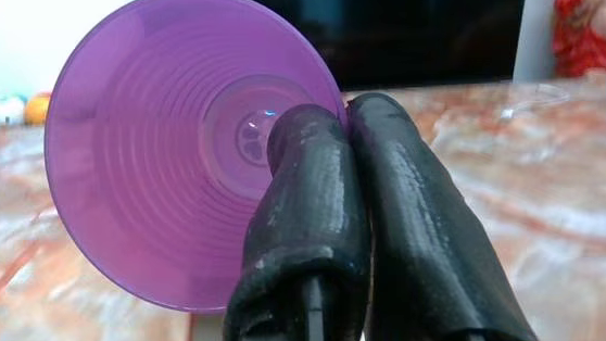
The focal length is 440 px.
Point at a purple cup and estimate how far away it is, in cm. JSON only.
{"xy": [171, 95], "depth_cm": 13.6}
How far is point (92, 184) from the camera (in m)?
0.121
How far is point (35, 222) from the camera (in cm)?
49.8
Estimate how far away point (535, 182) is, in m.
0.478
